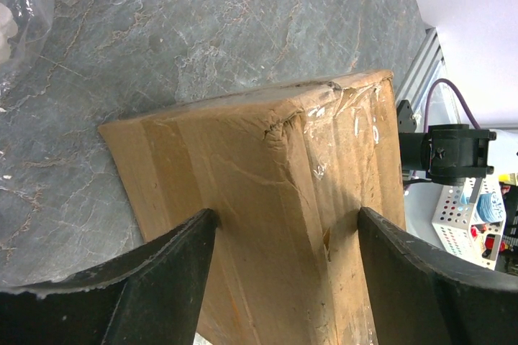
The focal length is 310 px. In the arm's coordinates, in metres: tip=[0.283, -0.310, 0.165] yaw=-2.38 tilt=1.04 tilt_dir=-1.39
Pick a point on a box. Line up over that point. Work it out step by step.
Box: at (275, 154)
Spot straight below the gripper: (284, 212)
Gap right in the image: about -0.031 m
Gap up in the image: about 0.028 m
Image right, in the arm's axes = (cos(yaw), sin(yaw)) = (cos(-2.38), sin(-2.38)) = (-0.724, -0.690)
Image up, in the arm's axes = (-sin(yaw), cos(yaw)) = (0.690, -0.724)
Move = gap right * image right + gap up * image up = -0.031 * (-0.724, -0.690) + 0.028 * (0.690, -0.724) = (0.042, 0.001) m
New position = tip + move = (0.283, -0.310) + (0.042, 0.001) = (0.325, -0.309) m
Distance to move = sqrt(0.042^2 + 0.001^2) = 0.042 m
Lined up before the move (within 0.02 m)? 0.042 >= 0.02, so no
